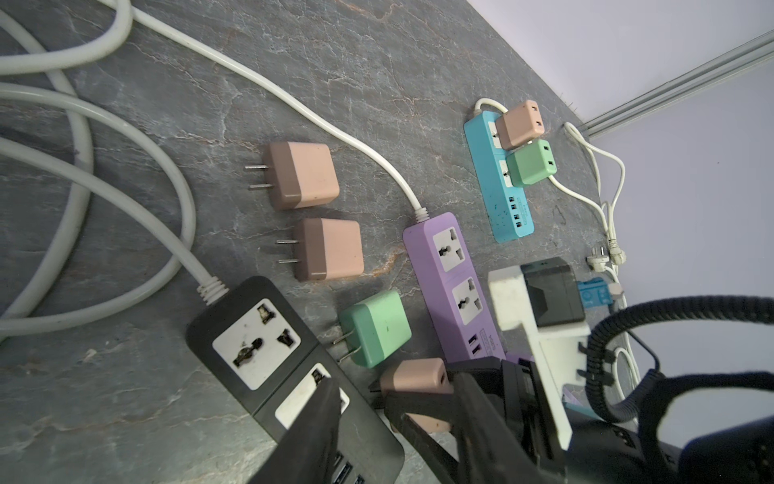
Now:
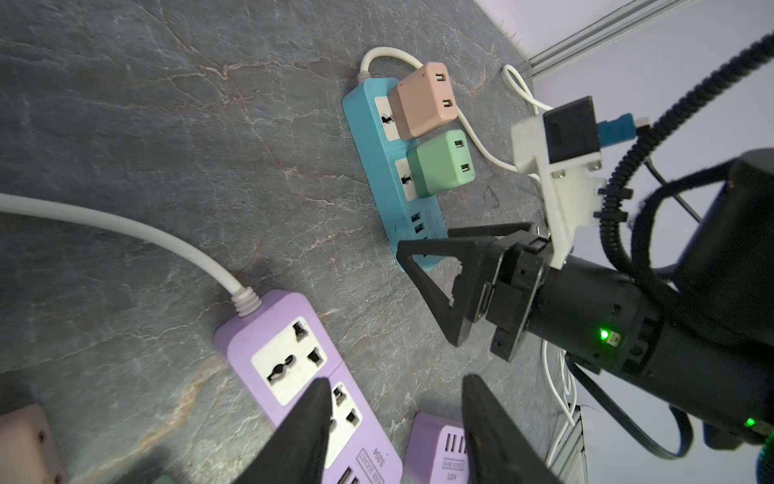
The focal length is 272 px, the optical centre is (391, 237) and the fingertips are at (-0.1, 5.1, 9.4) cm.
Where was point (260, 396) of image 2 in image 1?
[435, 259]
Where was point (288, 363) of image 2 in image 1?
[447, 249]
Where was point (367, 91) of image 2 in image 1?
[484, 117]
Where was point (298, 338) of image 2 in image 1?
[452, 238]
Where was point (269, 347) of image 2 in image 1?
[439, 235]
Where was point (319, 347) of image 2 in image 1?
[461, 249]
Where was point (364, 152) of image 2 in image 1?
[476, 156]
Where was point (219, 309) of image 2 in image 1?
[406, 219]
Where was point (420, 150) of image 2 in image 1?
[517, 154]
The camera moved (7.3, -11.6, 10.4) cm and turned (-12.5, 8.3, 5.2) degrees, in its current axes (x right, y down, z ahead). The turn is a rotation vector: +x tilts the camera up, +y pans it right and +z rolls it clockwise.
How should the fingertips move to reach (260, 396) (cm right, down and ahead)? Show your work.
Same point in image 1: (435, 259)
Lens distortion: small
Without the rotation = (435, 259) rotated by (12.5, -8.3, -5.2) degrees = (394, 197)
Parallax in y = 197 - 396 = -199 px
Pixels from centre = 197 - 237 = -40 px
Depth = (focal length * move down - pixels from centre * move ahead) / parallax = (272 * (-11.6) - (-40) * 10.4) / (-199) = (-3155.2 - (-416)) / (-199) = -2739.2 / (-199) = 13.8 cm
Right of the camera: about -6.7 cm
Down from the camera: about 7.5 cm
Offset = (right, down, depth) - fingertips = (-6.7, 7.5, 13.8) - (-0.1, 5.1, 9.4) = (-6.6, 2.4, 4.4) cm
Between the fingers? no
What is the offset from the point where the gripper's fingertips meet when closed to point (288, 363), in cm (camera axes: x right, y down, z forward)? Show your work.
Same point in image 1: (447, 249)
Lens distortion: small
Without the rotation = (447, 249) rotated by (12.5, -8.3, -5.2) degrees = (405, 186)
Parallax in y = 186 - 363 = -177 px
Pixels from centre = 186 - 237 = -51 px
Depth = (focal length * move down - pixels from centre * move ahead) / parallax = (272 * (-11.6) - (-51) * 10.4) / (-177) = (-3155.2 - (-530.4)) / (-177) = -2624.8 / (-177) = 14.8 cm
Right of the camera: about -5.6 cm
Down from the camera: about 6.4 cm
Offset = (right, down, depth) - fingertips = (-5.6, 6.4, 14.8) - (-0.1, 5.1, 9.4) = (-5.5, 1.3, 5.4) cm
Between the fingers? no
